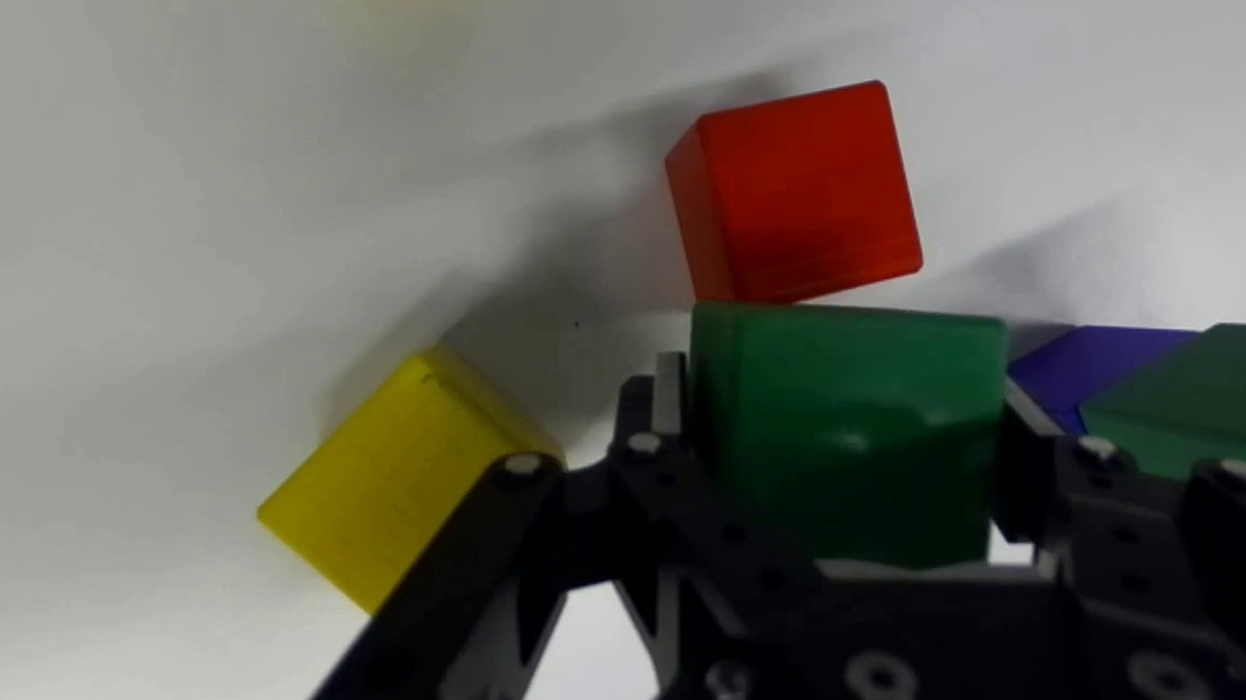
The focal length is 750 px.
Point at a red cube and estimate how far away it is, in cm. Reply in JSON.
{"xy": [786, 170], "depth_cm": 18.3}
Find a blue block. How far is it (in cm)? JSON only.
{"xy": [1074, 368], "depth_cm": 22.3}
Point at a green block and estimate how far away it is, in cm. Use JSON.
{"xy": [844, 393], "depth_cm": 13.1}
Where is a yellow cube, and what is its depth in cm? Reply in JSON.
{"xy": [370, 495], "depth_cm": 16.6}
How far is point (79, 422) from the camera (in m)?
0.200
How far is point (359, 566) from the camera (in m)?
0.166
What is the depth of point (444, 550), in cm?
9.8
